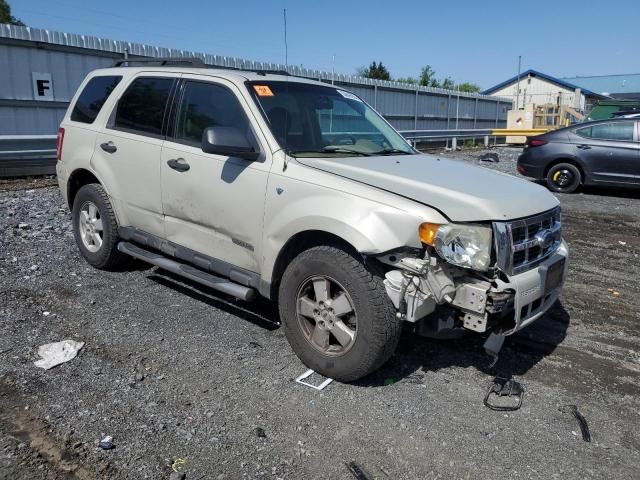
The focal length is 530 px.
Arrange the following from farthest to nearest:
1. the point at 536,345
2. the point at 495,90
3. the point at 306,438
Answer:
the point at 495,90, the point at 536,345, the point at 306,438

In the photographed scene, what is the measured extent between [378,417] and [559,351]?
178cm

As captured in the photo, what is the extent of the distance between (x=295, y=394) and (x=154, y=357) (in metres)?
1.12

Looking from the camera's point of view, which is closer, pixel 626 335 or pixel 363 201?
pixel 363 201

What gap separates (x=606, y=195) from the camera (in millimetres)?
11672

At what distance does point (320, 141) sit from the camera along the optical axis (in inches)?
167

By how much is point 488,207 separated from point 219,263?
209 centimetres

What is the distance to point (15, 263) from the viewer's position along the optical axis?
5637 millimetres

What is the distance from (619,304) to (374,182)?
3.21 meters

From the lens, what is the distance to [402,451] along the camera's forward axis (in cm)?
286

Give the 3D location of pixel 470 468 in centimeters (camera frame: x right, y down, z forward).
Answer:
(77, 117, 274)

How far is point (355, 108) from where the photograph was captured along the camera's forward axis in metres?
4.96

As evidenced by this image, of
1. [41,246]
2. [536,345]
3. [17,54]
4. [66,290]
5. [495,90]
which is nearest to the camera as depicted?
[536,345]

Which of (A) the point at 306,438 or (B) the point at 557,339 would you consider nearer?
(A) the point at 306,438

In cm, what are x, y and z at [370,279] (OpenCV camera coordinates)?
(30, 24, 320)

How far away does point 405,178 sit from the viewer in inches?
139

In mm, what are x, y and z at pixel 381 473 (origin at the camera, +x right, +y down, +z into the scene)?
(310, 1176, 2682)

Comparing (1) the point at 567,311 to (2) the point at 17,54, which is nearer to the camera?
(1) the point at 567,311

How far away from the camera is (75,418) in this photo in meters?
3.04

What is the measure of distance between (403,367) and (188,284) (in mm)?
2453

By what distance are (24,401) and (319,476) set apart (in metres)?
1.86

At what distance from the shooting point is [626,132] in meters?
10.9

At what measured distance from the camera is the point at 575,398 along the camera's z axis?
344 centimetres
